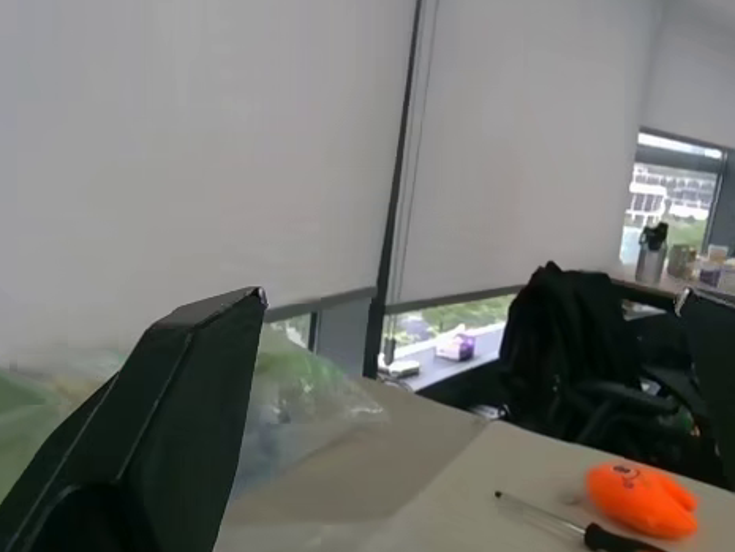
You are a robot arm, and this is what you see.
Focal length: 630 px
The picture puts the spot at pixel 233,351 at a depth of 3.6 inches.
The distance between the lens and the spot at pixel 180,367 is 2.9 inches.
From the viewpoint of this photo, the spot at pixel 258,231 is 35.4 inches away.
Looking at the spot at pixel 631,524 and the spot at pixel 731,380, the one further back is the spot at pixel 631,524.
